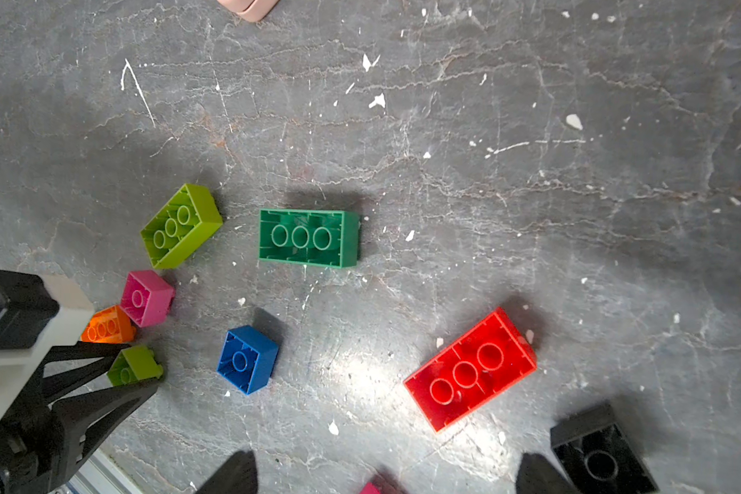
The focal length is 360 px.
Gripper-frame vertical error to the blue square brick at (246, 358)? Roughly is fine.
8 cm down
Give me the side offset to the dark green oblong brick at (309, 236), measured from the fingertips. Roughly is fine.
5 cm left
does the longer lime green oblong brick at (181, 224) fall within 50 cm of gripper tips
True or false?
true
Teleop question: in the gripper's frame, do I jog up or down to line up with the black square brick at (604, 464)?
down
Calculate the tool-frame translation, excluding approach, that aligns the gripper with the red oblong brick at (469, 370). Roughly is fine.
4 cm right and 5 cm down
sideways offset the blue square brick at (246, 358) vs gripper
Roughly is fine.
10 cm left
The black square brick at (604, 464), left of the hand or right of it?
right
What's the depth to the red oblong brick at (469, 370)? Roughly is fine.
19 cm
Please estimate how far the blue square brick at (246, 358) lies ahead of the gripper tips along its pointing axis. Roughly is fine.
13 cm
